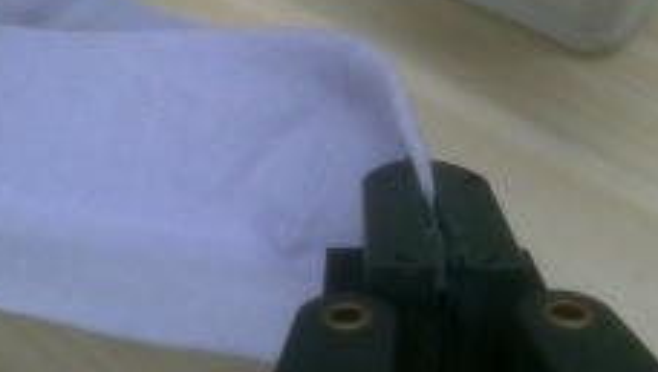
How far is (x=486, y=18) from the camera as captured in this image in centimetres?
19.7

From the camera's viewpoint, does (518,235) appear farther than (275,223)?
Yes

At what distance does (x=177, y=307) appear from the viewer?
131mm

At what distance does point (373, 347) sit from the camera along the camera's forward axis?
64 mm

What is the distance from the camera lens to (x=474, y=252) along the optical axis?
7.7 centimetres

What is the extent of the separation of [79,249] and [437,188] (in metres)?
0.090

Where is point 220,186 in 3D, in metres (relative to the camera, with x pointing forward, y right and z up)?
(0.152, -0.026, 0.000)

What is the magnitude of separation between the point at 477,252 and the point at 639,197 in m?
0.112

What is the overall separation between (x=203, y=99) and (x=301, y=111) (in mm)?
29

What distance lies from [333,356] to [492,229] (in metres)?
0.030

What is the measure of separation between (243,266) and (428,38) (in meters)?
0.103

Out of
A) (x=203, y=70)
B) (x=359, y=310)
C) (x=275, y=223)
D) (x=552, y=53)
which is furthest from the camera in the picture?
(x=552, y=53)

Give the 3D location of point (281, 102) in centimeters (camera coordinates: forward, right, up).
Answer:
(15.6, -1.2, 2.1)

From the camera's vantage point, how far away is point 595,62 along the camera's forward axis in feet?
0.604

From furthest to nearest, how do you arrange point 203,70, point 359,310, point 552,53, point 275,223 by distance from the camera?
point 552,53 > point 203,70 > point 275,223 > point 359,310

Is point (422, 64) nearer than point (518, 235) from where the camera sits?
No

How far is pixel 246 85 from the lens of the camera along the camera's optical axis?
0.162 meters

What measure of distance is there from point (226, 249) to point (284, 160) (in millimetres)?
26

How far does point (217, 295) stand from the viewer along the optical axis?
0.130 meters

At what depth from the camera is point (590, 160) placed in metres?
0.173

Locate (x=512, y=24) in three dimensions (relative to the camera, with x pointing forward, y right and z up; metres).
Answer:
(0.194, 0.058, 0.051)

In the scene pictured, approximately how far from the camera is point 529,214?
0.171 meters

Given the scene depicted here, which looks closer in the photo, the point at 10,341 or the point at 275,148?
the point at 275,148
